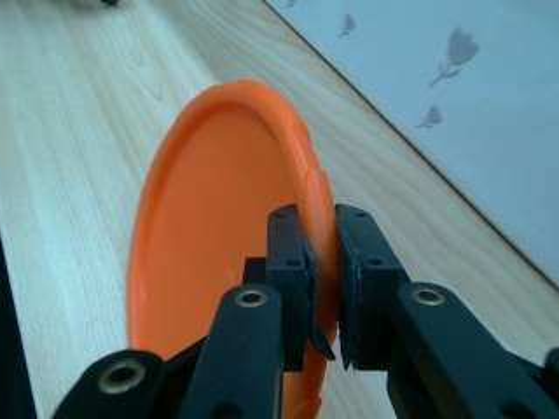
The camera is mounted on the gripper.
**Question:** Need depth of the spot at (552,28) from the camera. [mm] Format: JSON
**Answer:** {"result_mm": 152}

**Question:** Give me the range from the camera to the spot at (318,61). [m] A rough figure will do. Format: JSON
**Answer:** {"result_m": 0.32}

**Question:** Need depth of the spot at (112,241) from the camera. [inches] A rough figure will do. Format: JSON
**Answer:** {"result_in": 9}

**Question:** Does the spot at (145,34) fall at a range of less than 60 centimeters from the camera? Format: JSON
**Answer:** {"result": true}

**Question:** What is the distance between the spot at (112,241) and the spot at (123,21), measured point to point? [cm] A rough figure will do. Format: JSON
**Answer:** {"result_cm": 23}

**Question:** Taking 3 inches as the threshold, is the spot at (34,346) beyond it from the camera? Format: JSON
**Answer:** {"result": true}

